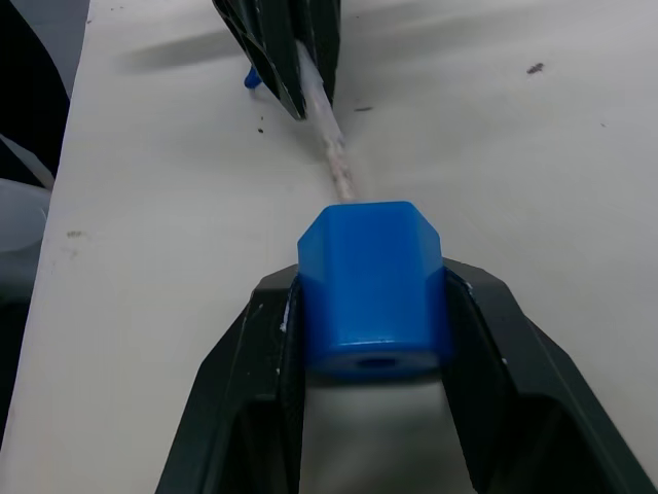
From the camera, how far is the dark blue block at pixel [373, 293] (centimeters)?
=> Around 7.2 centimeters.
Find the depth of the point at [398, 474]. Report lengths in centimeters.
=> 7.9 centimeters, roughly.
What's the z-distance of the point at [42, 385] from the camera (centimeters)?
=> 9.4 centimeters from the camera.
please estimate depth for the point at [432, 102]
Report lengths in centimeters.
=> The point at [432, 102] sits about 13.2 centimeters away.
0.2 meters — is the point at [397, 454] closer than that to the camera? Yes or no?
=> Yes.
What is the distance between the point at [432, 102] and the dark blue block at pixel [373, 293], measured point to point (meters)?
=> The distance is about 0.086 meters.
